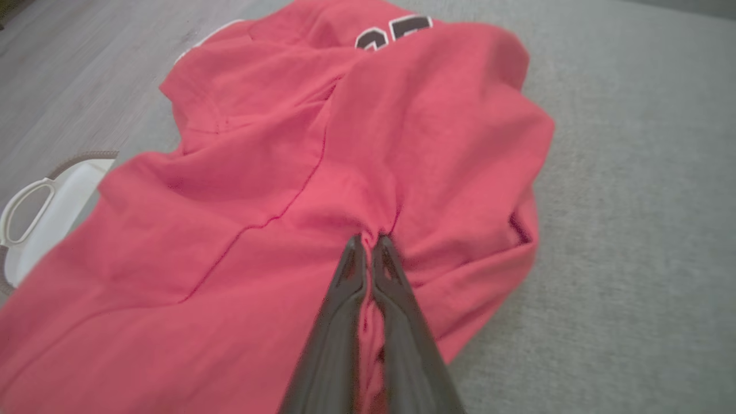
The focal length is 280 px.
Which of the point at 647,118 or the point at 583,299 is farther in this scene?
the point at 647,118

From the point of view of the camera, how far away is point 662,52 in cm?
14.2

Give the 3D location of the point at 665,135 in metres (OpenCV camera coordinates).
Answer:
(0.134, -0.038, 0.120)

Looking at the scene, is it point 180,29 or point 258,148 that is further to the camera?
point 180,29

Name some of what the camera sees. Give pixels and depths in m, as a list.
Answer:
- garment [259,172]: 0.133 m

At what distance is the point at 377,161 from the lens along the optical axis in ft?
0.371

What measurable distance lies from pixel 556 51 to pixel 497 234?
5.01 inches

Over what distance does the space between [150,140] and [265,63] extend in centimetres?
8.8

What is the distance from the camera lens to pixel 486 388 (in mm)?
91

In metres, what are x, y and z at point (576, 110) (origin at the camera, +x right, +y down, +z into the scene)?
(0.099, -0.052, 0.130)

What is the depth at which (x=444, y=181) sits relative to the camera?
10.0 centimetres

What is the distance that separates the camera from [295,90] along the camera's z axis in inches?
5.78

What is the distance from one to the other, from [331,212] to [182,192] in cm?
7.9

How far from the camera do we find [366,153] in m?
0.116

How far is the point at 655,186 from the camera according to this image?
11.0 cm

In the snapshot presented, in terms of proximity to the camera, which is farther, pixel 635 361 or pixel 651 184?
pixel 651 184

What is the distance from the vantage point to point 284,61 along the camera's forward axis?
0.149 metres

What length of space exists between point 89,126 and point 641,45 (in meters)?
1.110
